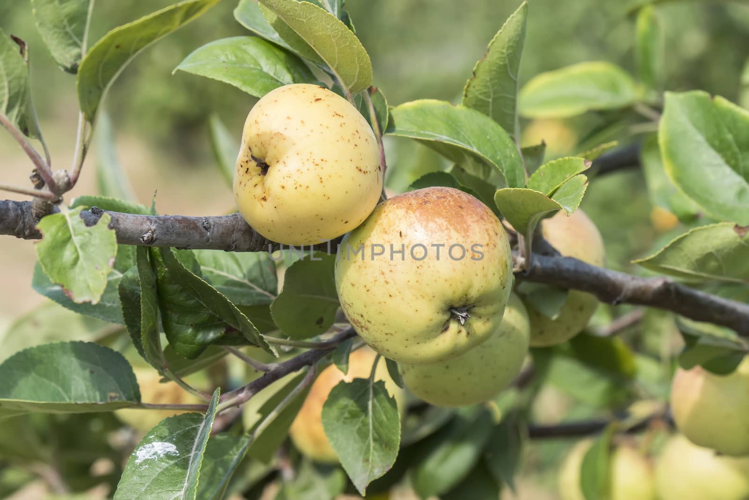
To fit around the apple seen at x=425, y=275, the fingers should spread 2.8 inches.
To fit around the thin twig seen at x=282, y=372, the fingers should spread 0.2 inches.
A grasp on the cluster of apples seen at x=399, y=252 requires a jaw opening of about 4.6 inches.
